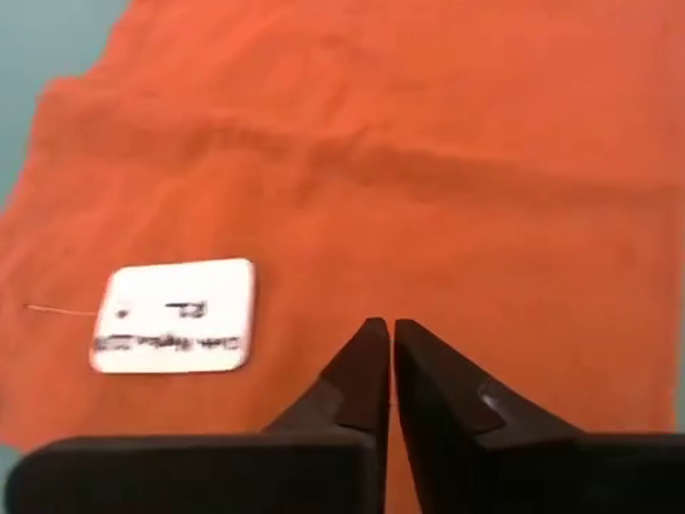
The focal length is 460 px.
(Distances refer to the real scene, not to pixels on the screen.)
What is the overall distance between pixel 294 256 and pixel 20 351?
0.10m

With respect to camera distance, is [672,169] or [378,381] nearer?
[378,381]

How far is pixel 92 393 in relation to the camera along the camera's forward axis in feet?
0.47

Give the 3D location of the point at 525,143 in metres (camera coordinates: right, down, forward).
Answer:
(0.064, -0.040, 0.161)

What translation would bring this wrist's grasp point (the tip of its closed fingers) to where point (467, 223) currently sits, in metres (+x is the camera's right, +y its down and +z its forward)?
(0.030, -0.031, 0.044)

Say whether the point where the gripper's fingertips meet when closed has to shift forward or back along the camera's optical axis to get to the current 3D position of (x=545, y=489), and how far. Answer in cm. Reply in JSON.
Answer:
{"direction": "back", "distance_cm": 6.9}

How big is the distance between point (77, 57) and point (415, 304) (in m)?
0.19

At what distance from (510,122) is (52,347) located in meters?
0.17

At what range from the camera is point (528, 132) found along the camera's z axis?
0.535 feet

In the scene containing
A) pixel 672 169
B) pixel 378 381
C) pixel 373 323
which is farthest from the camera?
pixel 672 169

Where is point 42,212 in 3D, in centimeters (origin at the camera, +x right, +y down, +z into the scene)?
(-11.3, -1.7, 17.3)

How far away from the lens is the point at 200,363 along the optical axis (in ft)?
0.46

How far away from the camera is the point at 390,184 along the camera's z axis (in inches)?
6.29

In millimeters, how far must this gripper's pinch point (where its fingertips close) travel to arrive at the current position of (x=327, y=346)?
35

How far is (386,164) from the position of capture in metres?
0.16

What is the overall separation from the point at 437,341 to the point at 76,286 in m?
0.13

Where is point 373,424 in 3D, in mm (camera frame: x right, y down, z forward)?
(4, 22, 60)

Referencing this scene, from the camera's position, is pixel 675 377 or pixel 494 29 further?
pixel 494 29

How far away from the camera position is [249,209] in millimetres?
161

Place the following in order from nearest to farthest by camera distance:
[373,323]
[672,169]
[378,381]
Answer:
1. [378,381]
2. [373,323]
3. [672,169]

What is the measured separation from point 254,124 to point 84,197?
2.74 inches

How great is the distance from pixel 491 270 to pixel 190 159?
0.375ft

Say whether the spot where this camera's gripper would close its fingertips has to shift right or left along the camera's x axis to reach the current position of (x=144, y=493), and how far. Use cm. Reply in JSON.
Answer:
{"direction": "left", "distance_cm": 2.7}

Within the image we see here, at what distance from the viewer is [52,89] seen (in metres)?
0.19

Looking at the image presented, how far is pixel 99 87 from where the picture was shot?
191mm

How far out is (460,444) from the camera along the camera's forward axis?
6.1cm
